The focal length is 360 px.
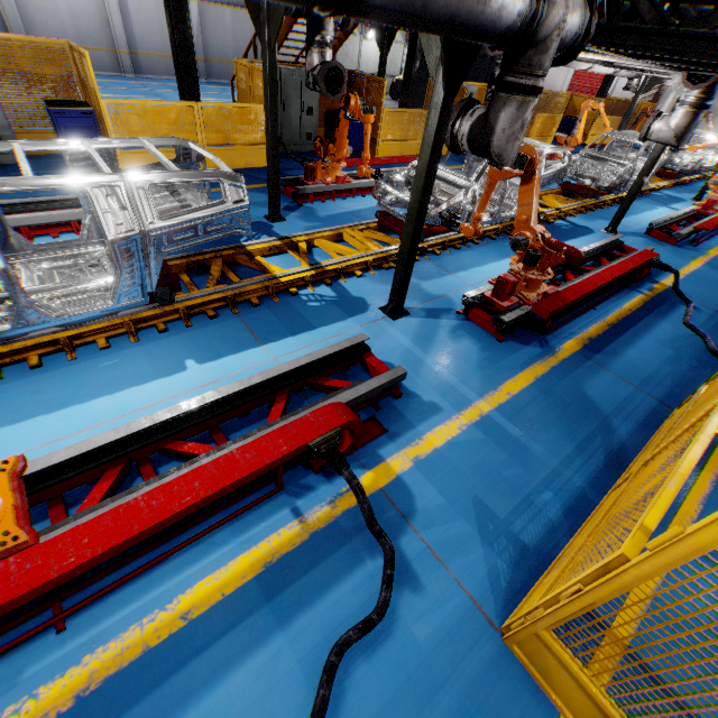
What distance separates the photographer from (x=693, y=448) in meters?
2.25

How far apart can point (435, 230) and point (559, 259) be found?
113 inches

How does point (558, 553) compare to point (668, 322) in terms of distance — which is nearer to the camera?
point (558, 553)

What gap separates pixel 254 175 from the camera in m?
9.74

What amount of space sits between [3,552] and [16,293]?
239 cm

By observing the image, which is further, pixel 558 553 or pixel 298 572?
pixel 558 553

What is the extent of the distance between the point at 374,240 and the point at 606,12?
14.9 feet

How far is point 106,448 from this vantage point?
3094 mm

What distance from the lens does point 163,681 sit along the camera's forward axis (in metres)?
2.26

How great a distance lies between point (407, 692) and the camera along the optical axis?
2.36m

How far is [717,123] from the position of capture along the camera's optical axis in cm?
2450

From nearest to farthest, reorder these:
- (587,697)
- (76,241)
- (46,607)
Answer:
(587,697) < (46,607) < (76,241)

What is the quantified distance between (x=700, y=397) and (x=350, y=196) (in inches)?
325

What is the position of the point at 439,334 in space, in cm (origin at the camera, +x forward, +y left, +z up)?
(536, -120, 36)

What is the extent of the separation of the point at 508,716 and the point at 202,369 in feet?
13.3

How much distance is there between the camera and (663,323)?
646cm

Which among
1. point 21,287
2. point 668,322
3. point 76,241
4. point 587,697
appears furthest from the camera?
point 668,322

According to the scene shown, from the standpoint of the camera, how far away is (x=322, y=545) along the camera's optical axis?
2969 millimetres

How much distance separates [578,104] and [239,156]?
2117 cm

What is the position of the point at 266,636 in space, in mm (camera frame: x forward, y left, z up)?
(2484, 641, -1922)

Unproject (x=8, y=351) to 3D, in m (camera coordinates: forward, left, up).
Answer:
(3.95, 3.85, 0.08)

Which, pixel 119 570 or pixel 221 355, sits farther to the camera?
pixel 221 355

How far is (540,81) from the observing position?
3691 mm
